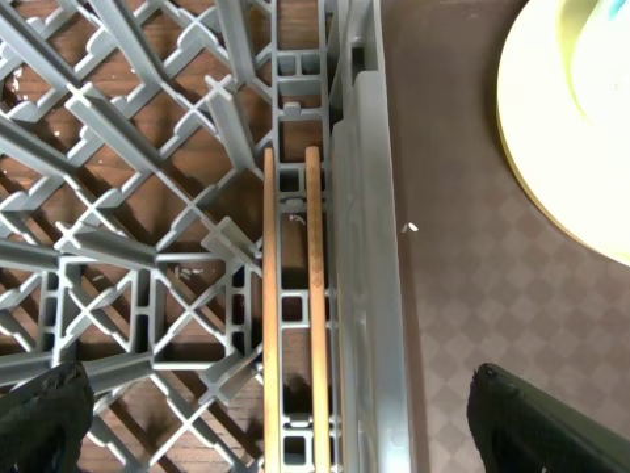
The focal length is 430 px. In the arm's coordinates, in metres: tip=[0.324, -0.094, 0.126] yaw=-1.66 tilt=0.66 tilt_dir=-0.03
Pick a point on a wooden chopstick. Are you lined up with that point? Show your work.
Wooden chopstick: pixel (314, 155)
Where the gripper would land if it went straight down: (283, 352)
Offset right in the picture ≈ 0.016 m
Offset up in the picture ≈ 0.101 m
Picture right, in the arm's axes = (cos(yaw), sin(yaw)) = (cos(-1.66), sin(-1.66)) = (-0.089, -0.996)
Picture up, in the arm's axes = (-sin(yaw), cos(yaw)) = (0.996, -0.089)
Move = offset right × picture right + offset up × picture up = 0.016 × (-0.089, -0.996) + 0.101 × (0.996, -0.089) = (0.099, -0.025) m
New position = tip + move = (0.324, -0.094) + (0.099, -0.025) = (0.423, -0.119) m
Length of the move = √(0.099² + (-0.025)²) = 0.102 m
Lined up (within 0.02 m)? 0.102 ≥ 0.02, so no
